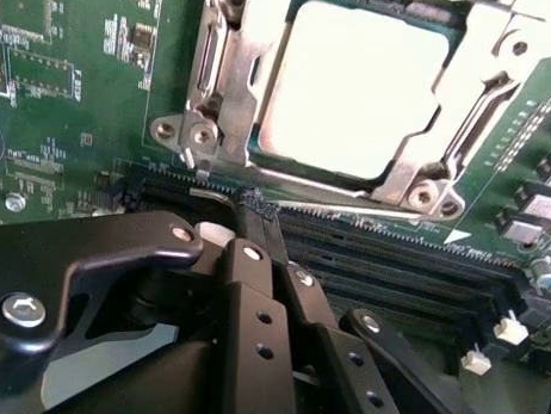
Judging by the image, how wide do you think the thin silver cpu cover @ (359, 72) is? roughly 43 mm
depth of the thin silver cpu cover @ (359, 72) roughly 120 mm
